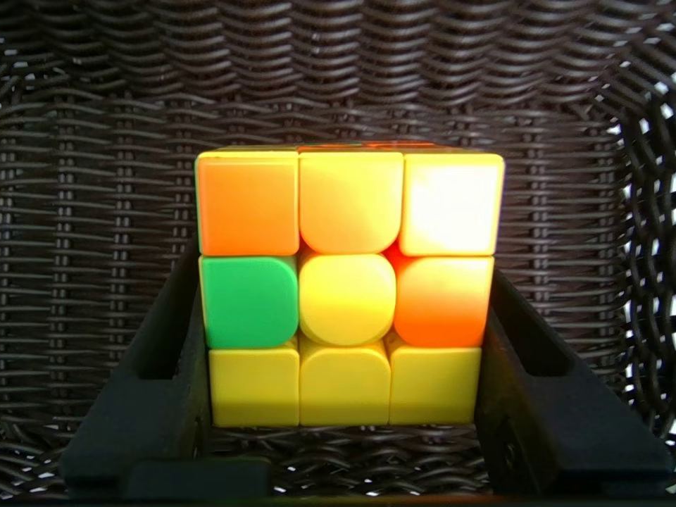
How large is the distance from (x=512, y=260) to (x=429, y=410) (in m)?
0.09

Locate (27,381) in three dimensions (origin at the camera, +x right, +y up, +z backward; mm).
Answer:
(-108, -44, -146)

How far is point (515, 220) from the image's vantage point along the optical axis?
0.564 ft

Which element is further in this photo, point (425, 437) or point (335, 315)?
point (425, 437)

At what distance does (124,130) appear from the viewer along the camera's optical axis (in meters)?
0.15

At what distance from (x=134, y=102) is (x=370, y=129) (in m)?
0.08

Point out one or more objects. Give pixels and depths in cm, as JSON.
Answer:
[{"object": "puzzle cube", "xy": [346, 299], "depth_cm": 9.5}]

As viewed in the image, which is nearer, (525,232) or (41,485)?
(41,485)

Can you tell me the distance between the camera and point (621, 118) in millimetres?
175

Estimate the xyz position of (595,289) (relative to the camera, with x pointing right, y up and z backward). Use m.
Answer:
(0.094, -0.013, -0.175)

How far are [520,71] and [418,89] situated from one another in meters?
0.03

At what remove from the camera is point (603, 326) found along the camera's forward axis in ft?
0.57

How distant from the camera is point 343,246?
0.09 meters

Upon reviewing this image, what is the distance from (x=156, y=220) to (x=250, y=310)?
8.1cm

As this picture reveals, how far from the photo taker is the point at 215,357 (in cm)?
9.5

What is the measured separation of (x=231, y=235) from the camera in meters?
0.09

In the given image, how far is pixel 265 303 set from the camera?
3.65 inches
